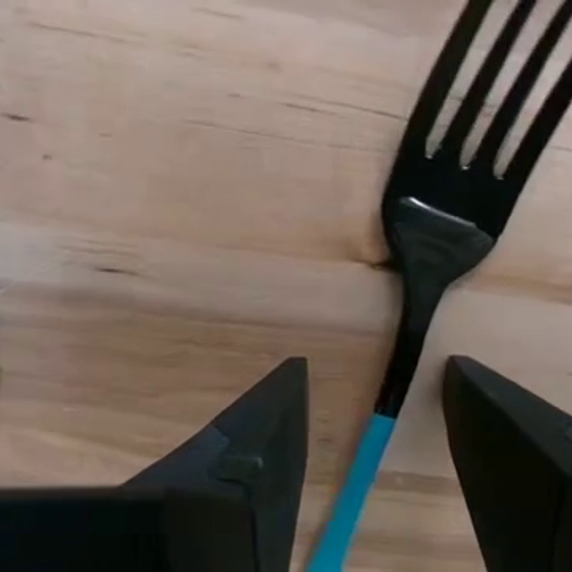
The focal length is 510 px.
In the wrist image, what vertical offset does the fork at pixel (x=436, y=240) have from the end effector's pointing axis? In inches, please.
Up by 1.1 inches

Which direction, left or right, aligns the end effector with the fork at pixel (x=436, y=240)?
Right

